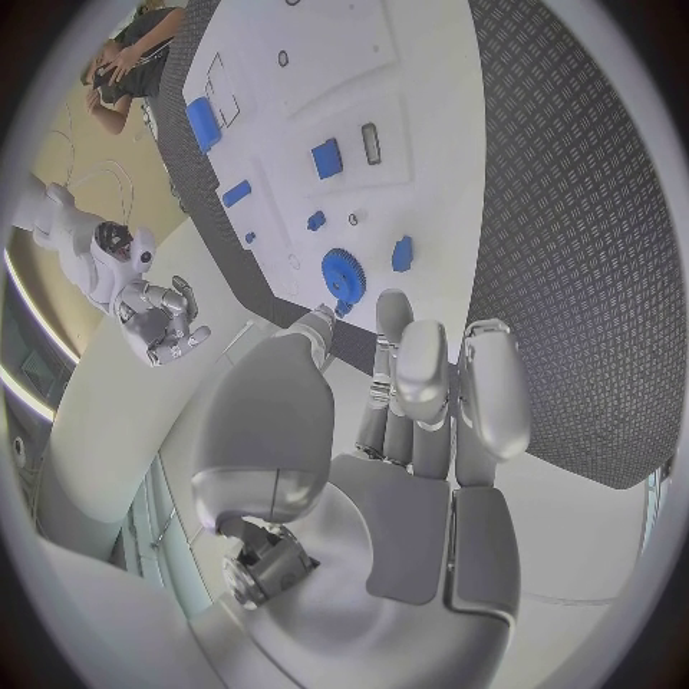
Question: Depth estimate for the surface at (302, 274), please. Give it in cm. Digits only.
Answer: 29.2

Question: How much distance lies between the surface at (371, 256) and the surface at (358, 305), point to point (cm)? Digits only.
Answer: 7.4

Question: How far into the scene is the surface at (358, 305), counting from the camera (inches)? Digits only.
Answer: 10.2

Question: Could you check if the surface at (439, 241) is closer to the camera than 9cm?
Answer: no

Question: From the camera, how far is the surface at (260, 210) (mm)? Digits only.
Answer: 225

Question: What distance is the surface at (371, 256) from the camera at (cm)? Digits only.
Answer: 19.1

